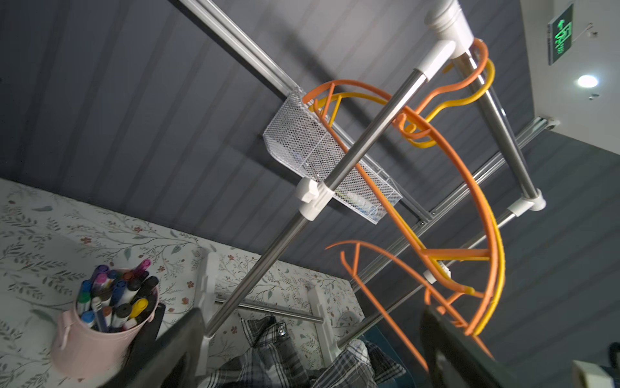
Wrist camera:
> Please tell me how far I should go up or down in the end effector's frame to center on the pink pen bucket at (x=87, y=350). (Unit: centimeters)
21 centimeters down
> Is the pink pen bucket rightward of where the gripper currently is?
no
